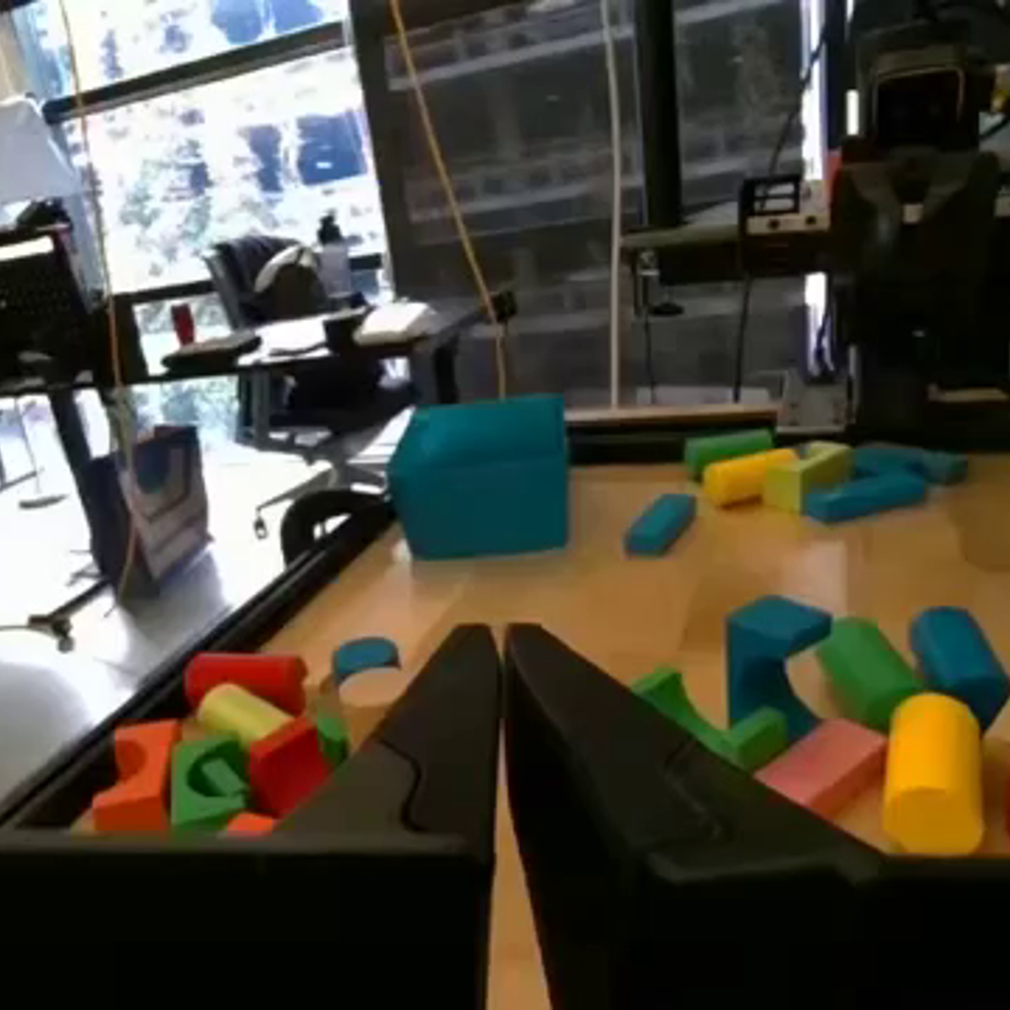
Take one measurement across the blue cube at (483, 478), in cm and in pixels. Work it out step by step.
True span ≈ 11.7 cm
Endpoints: (390, 489), (566, 470)
Span in pixels = √((566 − 390)² + (489 − 470)²) = 177 px
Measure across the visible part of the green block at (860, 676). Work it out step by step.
True span ≈ 3.2 cm
Endpoints: (836, 697), (894, 648)
Span in pixels = √((894 − 836)² + (697 − 648)²) = 76 px
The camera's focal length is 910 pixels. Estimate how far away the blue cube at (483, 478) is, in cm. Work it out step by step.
Distance = focal length × true span ÷ span in pixels = 910 × 11.7 ÷ 177 = 60.2 cm
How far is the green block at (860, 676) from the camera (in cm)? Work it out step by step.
Distance = focal length × true span ÷ span in pixels = 910 × 3.2 ÷ 76 = 38.3 cm
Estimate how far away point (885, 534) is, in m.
0.554
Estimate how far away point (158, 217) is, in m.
3.878
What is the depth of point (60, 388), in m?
2.473
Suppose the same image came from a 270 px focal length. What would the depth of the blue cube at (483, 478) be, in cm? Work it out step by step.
Distance = focal length × true span ÷ span in pixels = 270 × 11.7 ÷ 177 = 17.8 cm
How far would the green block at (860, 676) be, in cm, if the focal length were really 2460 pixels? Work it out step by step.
Distance = focal length × true span ÷ span in pixels = 2460 × 3.2 ÷ 76 = 103.6 cm
